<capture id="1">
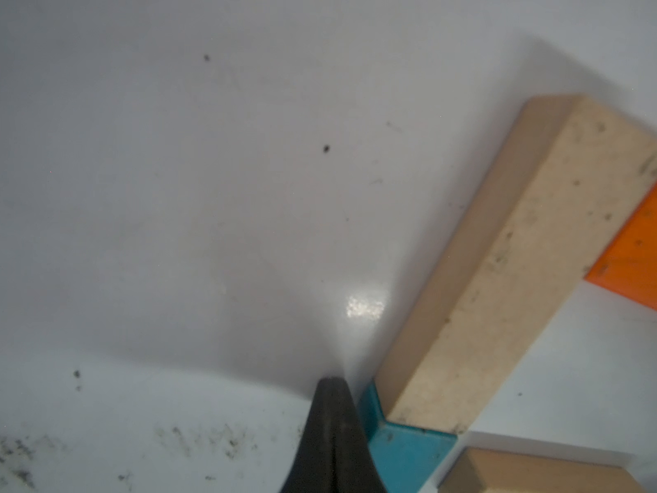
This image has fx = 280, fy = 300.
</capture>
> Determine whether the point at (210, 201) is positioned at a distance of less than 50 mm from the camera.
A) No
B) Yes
A)
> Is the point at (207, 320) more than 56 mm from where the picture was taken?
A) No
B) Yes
B)
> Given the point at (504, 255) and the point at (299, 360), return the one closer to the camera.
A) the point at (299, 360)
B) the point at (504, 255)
B)
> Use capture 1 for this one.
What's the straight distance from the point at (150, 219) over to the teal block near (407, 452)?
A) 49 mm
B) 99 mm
B)
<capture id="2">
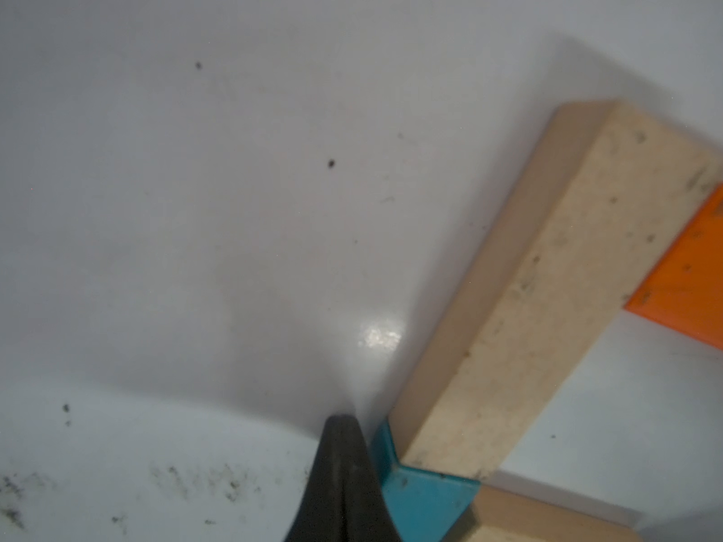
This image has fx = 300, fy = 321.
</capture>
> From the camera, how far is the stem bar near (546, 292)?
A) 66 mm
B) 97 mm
A)
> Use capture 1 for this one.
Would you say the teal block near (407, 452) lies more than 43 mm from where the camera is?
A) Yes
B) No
A)
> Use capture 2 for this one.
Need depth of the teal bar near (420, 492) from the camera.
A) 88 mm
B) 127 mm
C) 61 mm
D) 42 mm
A)
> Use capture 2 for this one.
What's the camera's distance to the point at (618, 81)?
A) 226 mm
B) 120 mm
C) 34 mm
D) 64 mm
D)
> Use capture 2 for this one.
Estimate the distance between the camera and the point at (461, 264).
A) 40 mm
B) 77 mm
B)
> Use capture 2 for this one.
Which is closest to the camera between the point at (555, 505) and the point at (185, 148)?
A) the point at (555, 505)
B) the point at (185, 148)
B)
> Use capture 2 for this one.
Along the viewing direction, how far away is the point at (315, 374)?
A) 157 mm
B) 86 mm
B)
